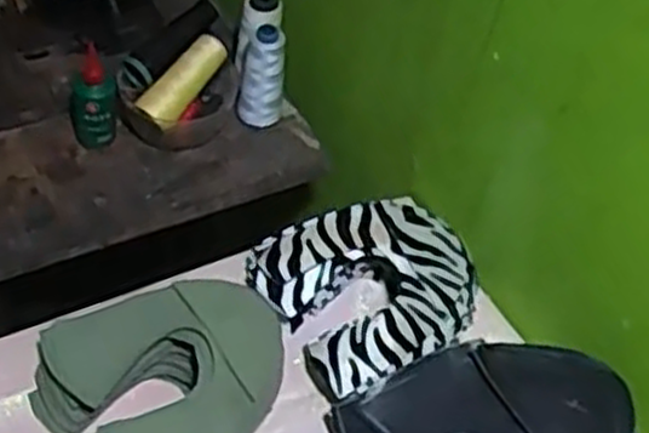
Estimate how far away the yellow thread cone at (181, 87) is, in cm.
93.2
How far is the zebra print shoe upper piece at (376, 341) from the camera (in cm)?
78.6
